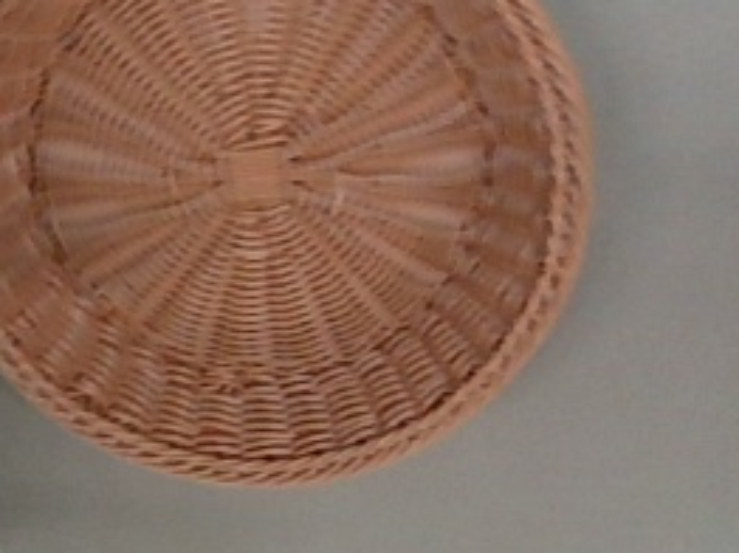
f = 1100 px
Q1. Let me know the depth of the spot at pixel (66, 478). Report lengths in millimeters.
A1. The spot at pixel (66, 478) sits about 590 mm away.

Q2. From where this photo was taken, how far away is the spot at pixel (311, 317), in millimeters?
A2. The camera is 544 mm from the spot at pixel (311, 317).

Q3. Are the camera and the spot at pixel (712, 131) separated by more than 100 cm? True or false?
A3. false

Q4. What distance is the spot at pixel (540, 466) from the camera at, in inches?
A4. Looks like 23.8 in.

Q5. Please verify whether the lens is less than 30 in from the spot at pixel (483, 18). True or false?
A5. true

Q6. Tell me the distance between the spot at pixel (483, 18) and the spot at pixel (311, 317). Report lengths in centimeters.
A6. About 17.0 cm.

